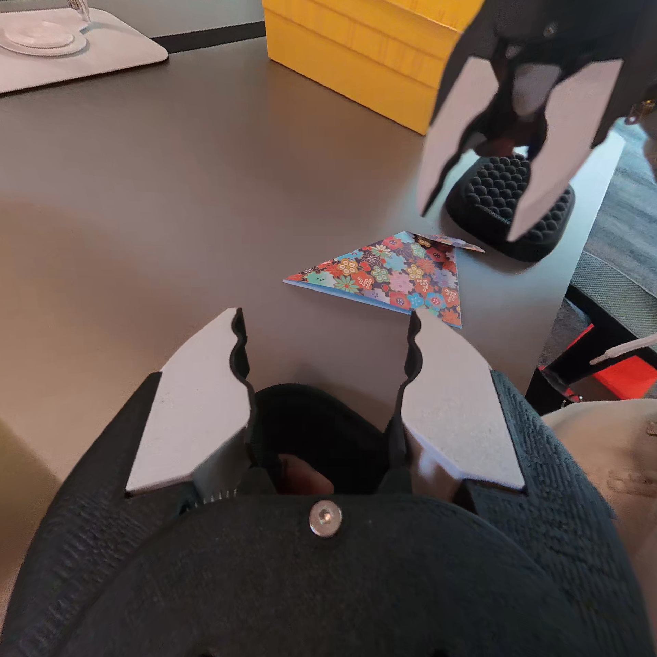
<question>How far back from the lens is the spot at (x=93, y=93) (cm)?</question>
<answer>29.8 cm</answer>
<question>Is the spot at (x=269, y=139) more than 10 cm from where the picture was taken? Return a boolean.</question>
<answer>true</answer>
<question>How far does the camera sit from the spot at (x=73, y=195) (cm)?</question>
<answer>22.7 cm</answer>
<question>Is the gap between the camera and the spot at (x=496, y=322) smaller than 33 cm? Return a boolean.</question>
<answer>true</answer>
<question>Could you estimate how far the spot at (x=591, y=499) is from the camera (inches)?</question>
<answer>2.2 in</answer>
